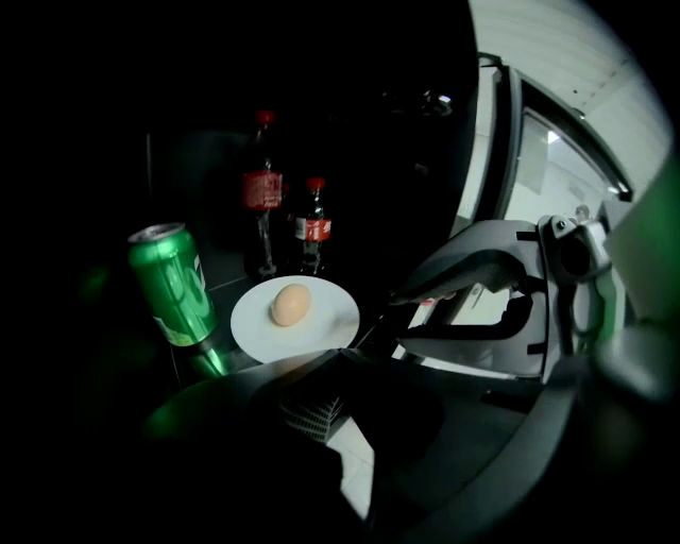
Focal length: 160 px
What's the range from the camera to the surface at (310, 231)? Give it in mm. 233
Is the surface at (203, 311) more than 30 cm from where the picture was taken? no
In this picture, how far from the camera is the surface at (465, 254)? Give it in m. 0.084
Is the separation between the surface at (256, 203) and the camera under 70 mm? no
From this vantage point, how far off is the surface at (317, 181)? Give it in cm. 21.3
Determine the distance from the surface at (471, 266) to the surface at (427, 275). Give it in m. 0.028
